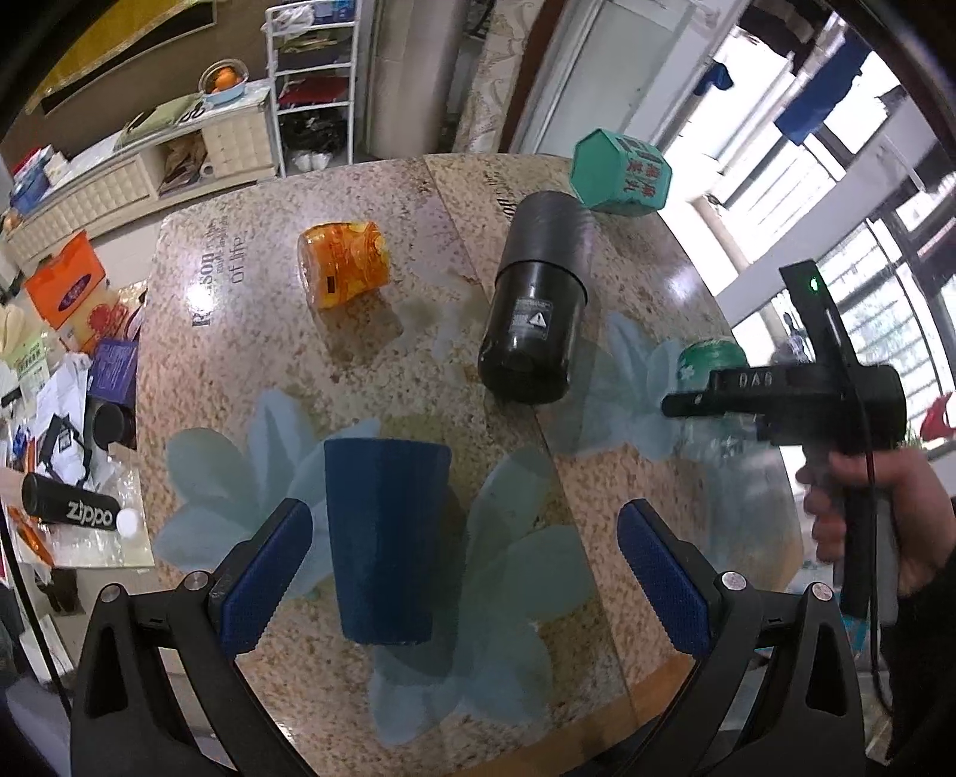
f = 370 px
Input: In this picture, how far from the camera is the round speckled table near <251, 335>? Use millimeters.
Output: 251 millimeters
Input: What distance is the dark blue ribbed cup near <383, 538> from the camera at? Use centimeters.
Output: 16.8 centimeters
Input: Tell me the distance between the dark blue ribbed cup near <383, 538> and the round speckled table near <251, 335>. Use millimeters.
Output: 195 millimeters
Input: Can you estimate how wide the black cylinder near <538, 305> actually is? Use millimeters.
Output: 66 millimeters
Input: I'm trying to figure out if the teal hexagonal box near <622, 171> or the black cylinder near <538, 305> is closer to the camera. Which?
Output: The black cylinder
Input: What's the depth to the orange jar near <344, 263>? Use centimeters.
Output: 22.7 centimeters
